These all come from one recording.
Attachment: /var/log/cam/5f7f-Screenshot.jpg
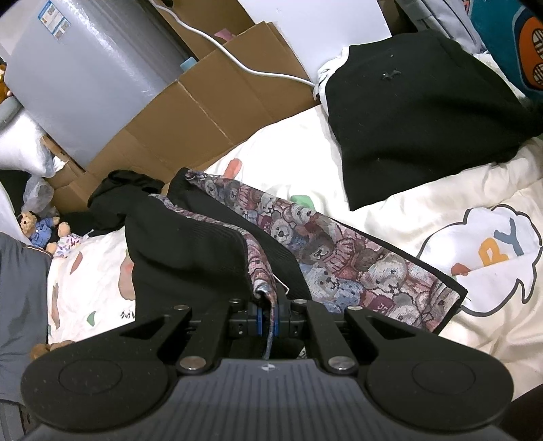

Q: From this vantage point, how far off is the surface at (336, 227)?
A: Approximately 24 centimetres
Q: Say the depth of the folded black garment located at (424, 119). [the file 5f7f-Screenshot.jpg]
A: Approximately 22 centimetres
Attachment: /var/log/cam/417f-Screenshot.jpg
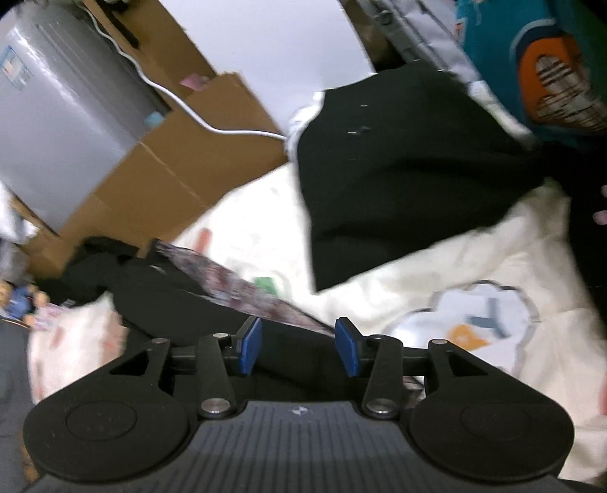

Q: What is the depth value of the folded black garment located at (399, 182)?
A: Approximately 25 centimetres
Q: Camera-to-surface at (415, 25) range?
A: Approximately 31 centimetres
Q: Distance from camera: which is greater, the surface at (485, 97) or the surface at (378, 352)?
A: The surface at (485, 97)
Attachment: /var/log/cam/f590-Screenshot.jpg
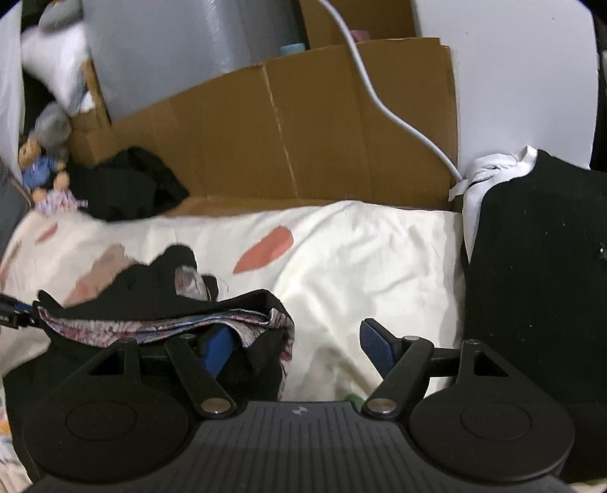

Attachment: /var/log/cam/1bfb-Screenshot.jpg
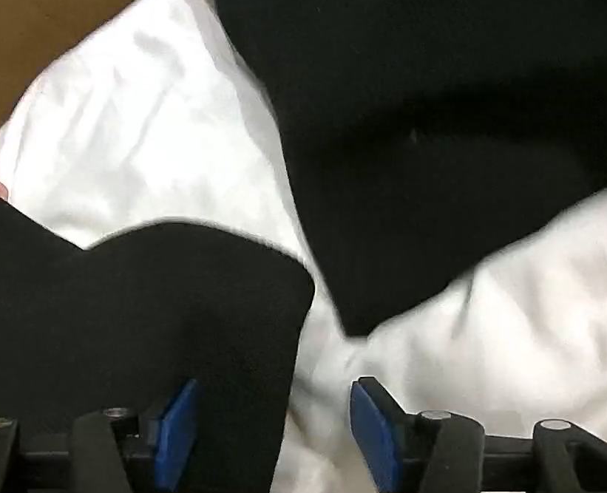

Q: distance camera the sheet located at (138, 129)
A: Approximately 27 centimetres
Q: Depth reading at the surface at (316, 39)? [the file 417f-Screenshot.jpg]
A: Approximately 35 centimetres
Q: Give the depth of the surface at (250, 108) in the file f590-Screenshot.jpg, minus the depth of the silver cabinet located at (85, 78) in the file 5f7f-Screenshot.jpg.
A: -10 centimetres
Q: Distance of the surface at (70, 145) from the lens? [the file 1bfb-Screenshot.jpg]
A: Approximately 29 centimetres
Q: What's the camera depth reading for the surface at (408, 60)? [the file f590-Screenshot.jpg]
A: Approximately 22 centimetres
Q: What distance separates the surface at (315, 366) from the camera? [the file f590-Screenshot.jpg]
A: Approximately 19 centimetres
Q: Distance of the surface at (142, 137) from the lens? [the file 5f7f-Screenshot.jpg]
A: Approximately 56 centimetres
